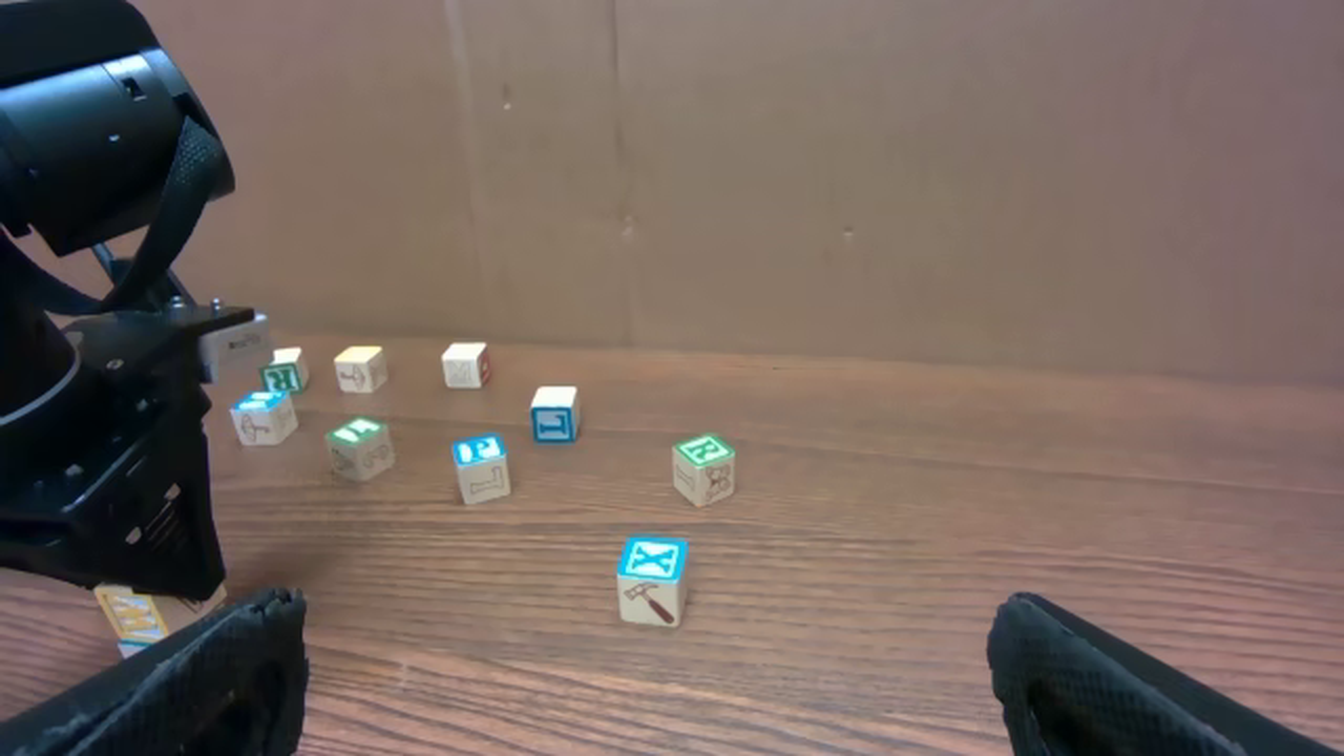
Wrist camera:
the blue X-faced cube physical width ... 3.0 centimetres
the blue X-faced cube depth from viewpoint ... 32.2 centimetres
